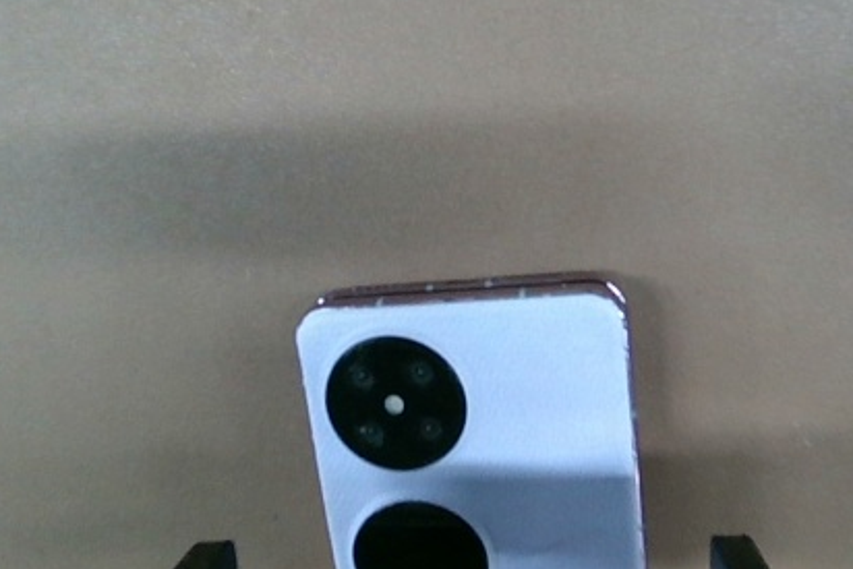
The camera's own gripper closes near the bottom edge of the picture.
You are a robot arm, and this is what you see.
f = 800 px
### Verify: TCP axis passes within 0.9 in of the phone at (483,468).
Yes.

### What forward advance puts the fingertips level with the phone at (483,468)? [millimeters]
Roughly 17 mm.

